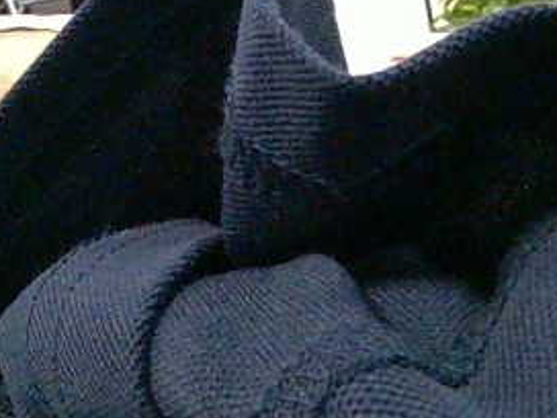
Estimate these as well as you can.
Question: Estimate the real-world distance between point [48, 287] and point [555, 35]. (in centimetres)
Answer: 6.5 cm

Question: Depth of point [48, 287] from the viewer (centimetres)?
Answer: 10.0 cm

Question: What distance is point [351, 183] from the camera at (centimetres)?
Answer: 8.5 cm

